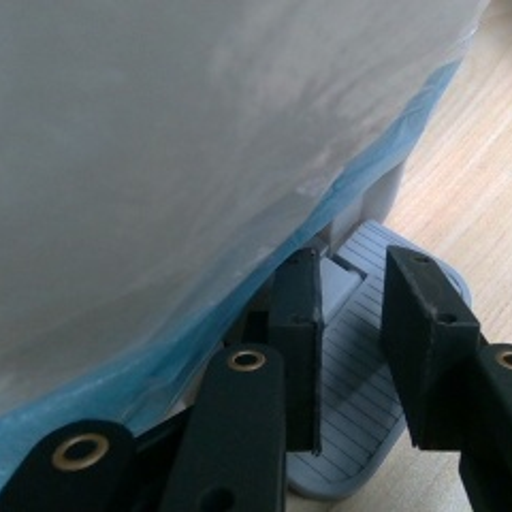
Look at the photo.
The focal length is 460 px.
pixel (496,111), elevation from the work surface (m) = 0.000
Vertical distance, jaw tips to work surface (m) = 0.019
